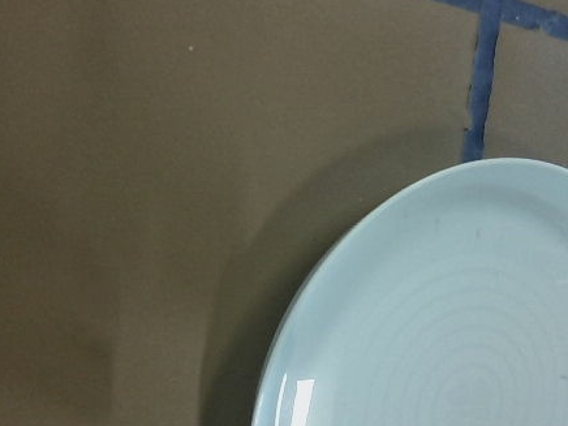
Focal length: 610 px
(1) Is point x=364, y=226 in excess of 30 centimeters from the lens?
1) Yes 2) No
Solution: 2)
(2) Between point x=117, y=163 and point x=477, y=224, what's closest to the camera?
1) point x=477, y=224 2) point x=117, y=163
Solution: 2)
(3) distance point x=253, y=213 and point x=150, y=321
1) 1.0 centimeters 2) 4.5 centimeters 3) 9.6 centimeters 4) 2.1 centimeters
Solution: 2)
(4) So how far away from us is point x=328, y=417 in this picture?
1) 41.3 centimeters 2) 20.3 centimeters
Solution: 2)
